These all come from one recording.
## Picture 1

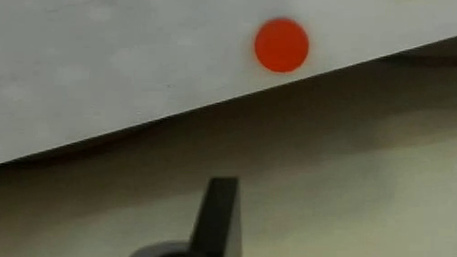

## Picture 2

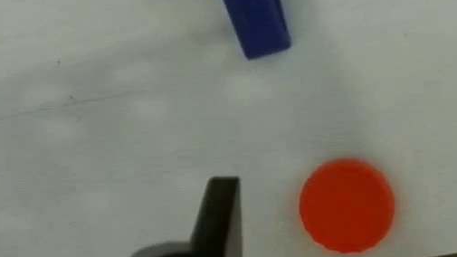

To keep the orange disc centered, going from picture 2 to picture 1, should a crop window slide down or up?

up

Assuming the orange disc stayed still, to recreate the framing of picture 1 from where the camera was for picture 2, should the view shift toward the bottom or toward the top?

toward the bottom

